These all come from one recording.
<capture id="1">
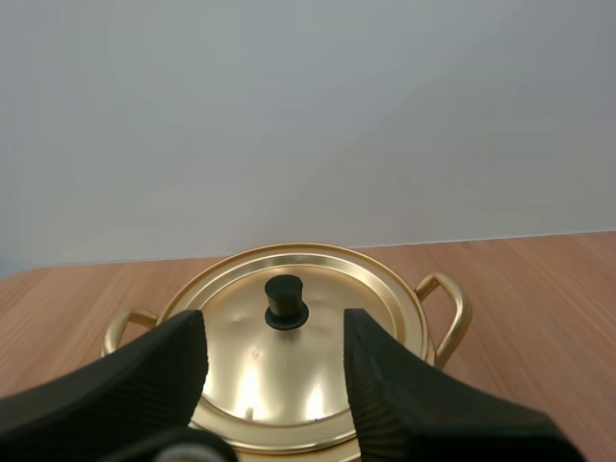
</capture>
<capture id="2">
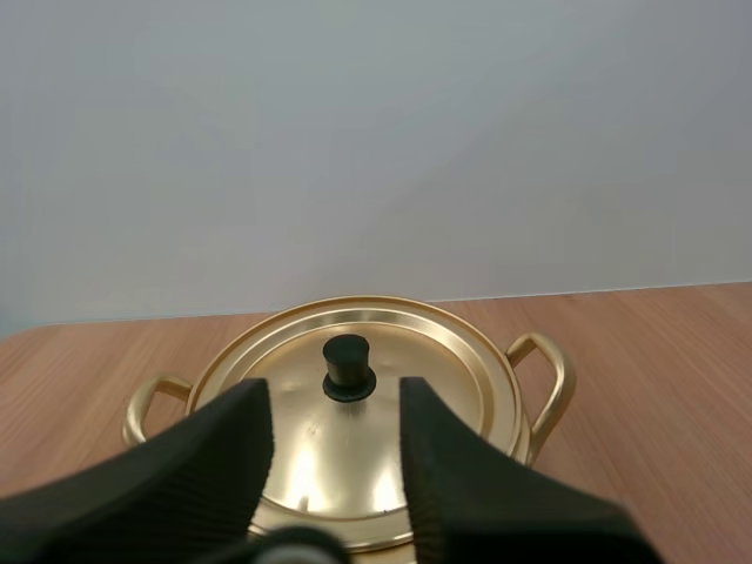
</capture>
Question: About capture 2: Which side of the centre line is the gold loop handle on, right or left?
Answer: Right

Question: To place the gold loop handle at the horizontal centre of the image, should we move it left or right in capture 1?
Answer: Left

